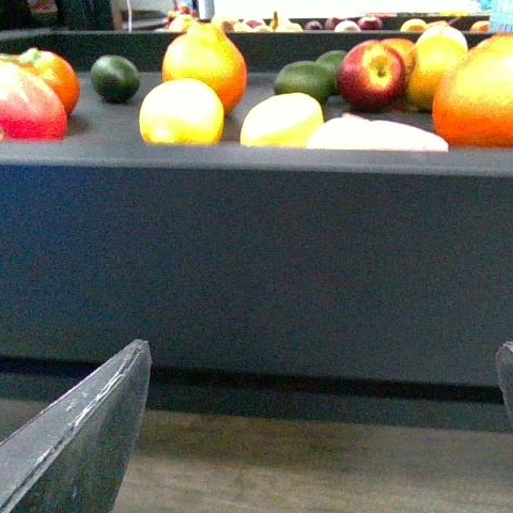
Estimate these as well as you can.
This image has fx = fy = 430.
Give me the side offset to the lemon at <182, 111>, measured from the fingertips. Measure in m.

0.098 metres to the left

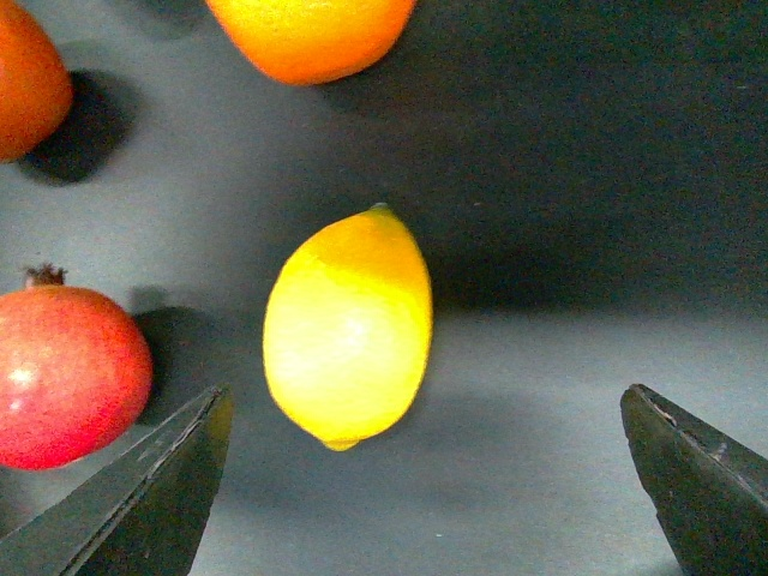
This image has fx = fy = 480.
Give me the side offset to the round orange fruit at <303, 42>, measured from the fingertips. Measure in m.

0.039 metres to the left

